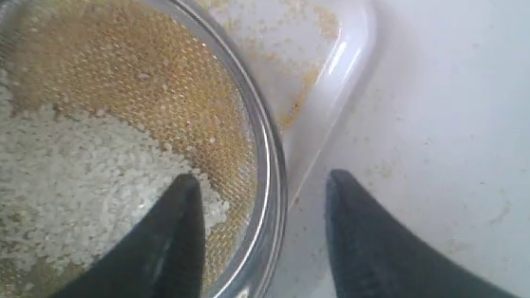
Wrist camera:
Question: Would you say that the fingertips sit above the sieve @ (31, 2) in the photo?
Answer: no

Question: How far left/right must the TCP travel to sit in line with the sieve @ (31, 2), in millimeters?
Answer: left by 106 millimeters

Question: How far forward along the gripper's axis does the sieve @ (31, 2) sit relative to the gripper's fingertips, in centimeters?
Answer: 12.6 centimeters

